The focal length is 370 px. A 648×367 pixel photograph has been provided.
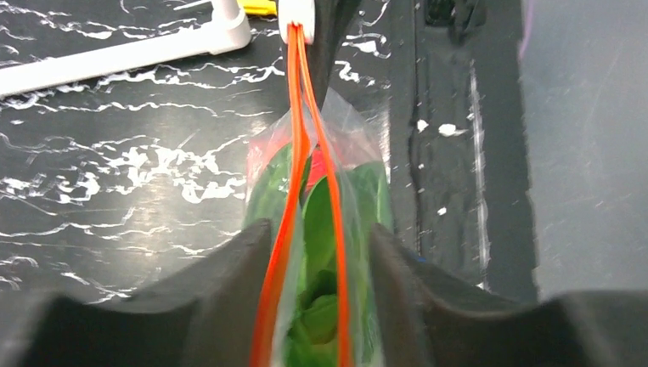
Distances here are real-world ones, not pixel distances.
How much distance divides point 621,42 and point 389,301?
1.659 feet

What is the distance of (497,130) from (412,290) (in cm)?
37.3

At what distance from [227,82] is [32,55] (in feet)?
0.760

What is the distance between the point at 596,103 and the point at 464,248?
0.229 m

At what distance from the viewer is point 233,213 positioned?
381 millimetres

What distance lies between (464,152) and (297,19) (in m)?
0.320

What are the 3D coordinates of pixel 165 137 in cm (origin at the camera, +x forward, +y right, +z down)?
(39.9, -17.3, -5.0)

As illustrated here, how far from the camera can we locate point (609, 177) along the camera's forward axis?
391 mm

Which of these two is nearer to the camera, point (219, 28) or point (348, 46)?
point (219, 28)

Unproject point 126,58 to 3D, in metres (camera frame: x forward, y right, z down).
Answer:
(0.397, -0.216, -0.137)

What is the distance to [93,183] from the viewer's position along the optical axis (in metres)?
0.387

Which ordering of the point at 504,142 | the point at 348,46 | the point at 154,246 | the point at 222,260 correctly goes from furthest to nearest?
the point at 348,46
the point at 504,142
the point at 154,246
the point at 222,260

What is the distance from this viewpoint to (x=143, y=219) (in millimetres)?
379

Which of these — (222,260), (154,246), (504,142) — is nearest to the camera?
(222,260)

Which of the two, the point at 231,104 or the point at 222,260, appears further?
the point at 231,104

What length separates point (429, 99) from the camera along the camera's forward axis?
1.353ft

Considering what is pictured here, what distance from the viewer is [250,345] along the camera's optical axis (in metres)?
0.111

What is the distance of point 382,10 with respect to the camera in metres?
0.436

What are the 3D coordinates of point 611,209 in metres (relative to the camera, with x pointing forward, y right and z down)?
(0.383, 0.304, 0.027)

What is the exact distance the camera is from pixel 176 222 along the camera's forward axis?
0.378 m

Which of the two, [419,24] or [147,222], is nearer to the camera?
[147,222]

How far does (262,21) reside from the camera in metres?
0.432

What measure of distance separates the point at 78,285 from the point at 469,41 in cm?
49.9
